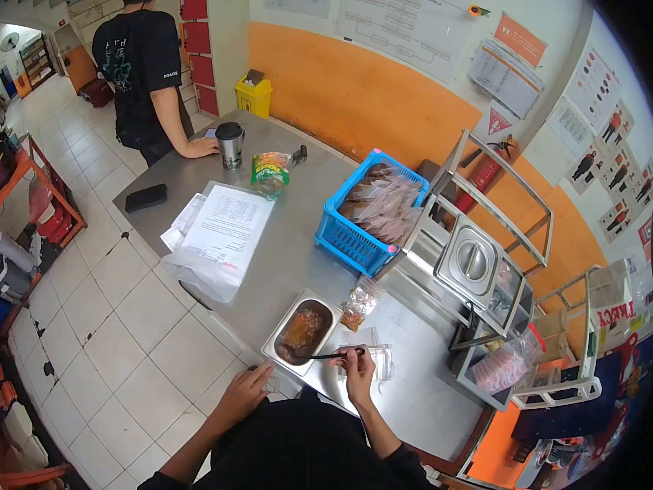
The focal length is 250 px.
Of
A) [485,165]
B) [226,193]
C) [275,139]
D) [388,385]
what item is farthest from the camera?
[485,165]

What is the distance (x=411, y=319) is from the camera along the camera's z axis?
0.695m

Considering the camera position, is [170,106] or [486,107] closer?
[170,106]

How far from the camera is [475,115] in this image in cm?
118.1

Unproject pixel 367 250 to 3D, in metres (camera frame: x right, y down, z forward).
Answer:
(0.124, 0.016, 0.747)

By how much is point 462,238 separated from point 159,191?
3.012 feet

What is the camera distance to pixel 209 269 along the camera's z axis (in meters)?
0.588

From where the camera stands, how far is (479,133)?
1232 millimetres

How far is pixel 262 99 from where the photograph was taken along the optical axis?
6.274 feet

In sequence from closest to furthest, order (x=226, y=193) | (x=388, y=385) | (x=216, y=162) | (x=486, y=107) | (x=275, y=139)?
(x=388, y=385), (x=226, y=193), (x=216, y=162), (x=275, y=139), (x=486, y=107)

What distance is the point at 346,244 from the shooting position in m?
0.758

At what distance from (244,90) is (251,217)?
5.758 feet

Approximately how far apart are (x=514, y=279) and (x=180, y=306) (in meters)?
1.679

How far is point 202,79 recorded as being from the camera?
1.755m

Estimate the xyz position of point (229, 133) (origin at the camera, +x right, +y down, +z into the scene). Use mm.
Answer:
(-290, -350, 680)

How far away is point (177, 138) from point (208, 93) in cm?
172.5

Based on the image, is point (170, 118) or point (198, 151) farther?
point (198, 151)

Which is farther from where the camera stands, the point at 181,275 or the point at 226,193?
the point at 226,193

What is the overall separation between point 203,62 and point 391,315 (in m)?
2.357

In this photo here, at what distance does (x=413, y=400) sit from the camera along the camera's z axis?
57.6 cm

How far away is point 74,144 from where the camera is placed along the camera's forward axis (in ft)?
5.121

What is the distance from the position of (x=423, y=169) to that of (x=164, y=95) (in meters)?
1.456

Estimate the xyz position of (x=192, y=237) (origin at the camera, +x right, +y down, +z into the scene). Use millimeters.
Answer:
(-390, -22, 658)
